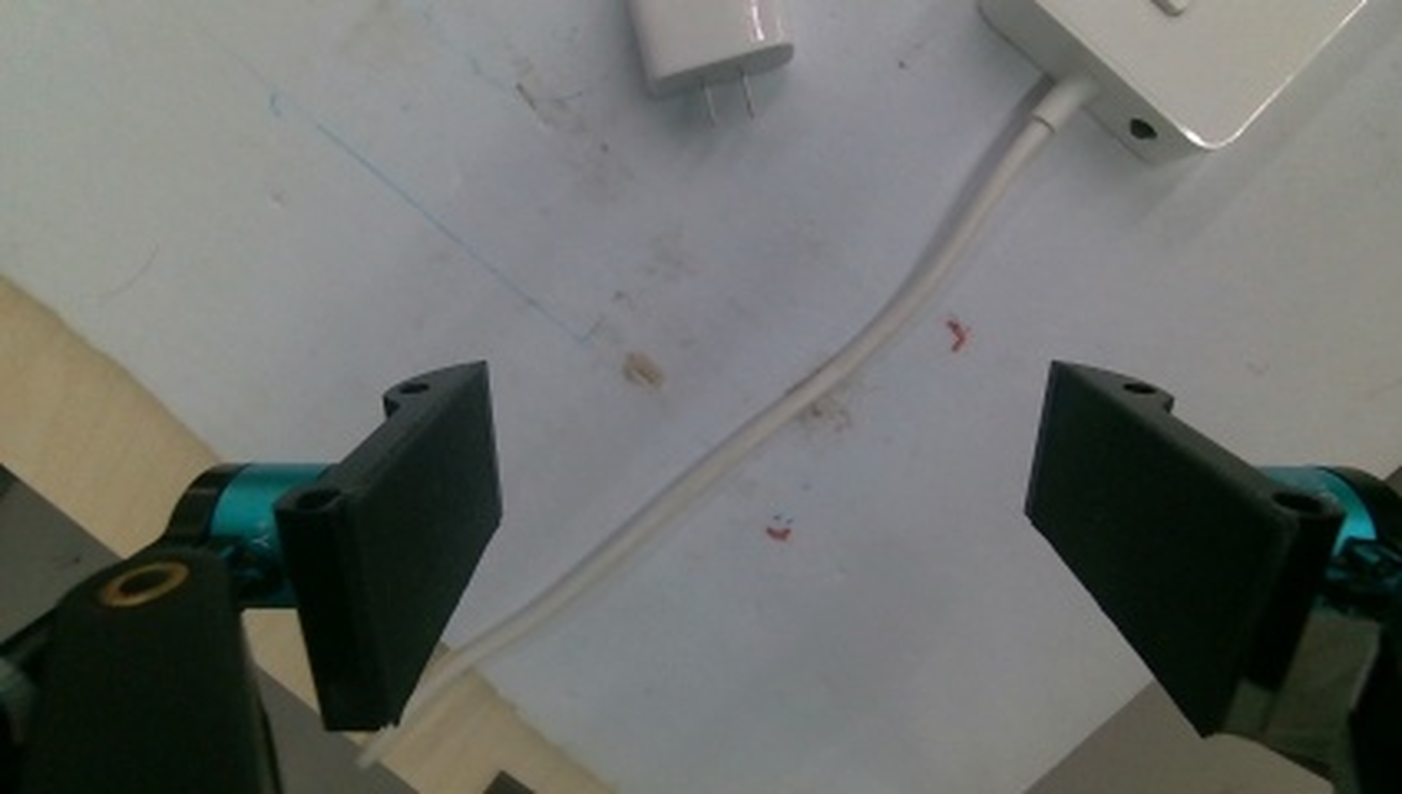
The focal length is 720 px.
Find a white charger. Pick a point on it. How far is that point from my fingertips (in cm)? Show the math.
Where the fingertips would meet: at (762, 445), depth: about 11.4 cm
White charger: at (712, 41), depth: about 22.1 cm
Forward = object depth - fingertip depth = 22.1 - 11.4 = 10.7 cm
Right of the fingertips: about -0.6 cm
Down from the fingertips: about -11.8 cm
Distance = sqrt(forward^2 + right^2 + down^2) = sqrt(10.7^2 + (-0.6)^2 + (-11.8)^2) = 15.9 cm
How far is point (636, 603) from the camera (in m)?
0.279
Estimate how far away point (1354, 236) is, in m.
0.234
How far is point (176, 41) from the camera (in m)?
0.259
